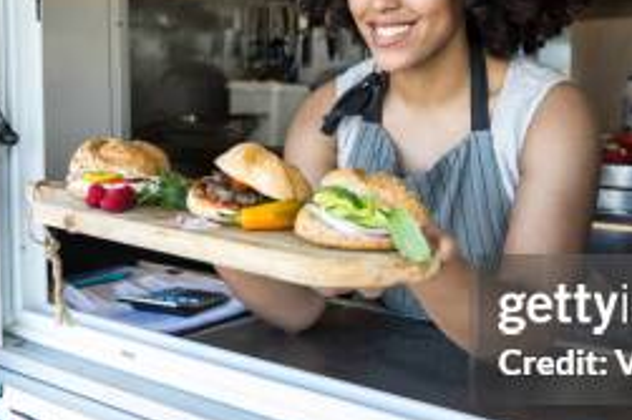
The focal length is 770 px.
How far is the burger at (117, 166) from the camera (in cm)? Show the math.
Opposite edges: (65, 180), (170, 164)
True span ≈ 16.7 cm
Apparent span = √((170 - 65)² + (180 - 164)²) = 106 px
Depth = focal length × true span / apparent span = 770 × 16.7 / 106 = 121.3 cm
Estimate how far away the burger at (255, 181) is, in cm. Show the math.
Opposite edges: (187, 189), (309, 189)
True span ≈ 16.5 cm
Apparent span = 309 - 187 = 122 px
Depth = focal length × true span / apparent span = 770 × 16.5 / 122 = 104.1 cm
